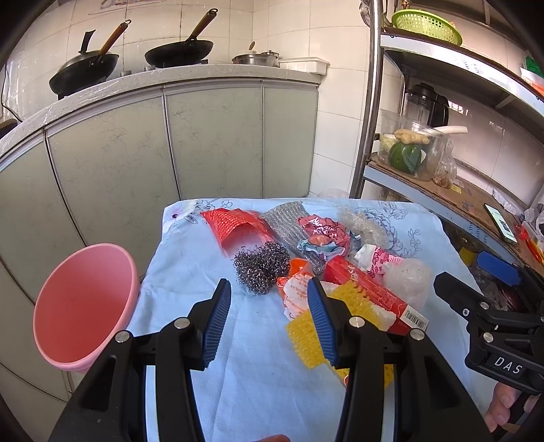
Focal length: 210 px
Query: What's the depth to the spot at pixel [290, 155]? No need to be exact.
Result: It's roughly 100 centimetres from the lens.
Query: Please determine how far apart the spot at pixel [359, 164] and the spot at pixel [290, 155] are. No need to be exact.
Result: My estimate is 52 centimetres.
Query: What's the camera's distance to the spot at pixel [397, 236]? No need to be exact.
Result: Roughly 33 centimetres from the viewpoint.
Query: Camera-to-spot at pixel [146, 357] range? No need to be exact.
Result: Close to 6 centimetres.
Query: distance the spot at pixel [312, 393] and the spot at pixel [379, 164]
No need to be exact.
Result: I'd say 55 centimetres.
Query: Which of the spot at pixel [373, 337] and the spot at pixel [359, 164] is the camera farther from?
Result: the spot at pixel [359, 164]
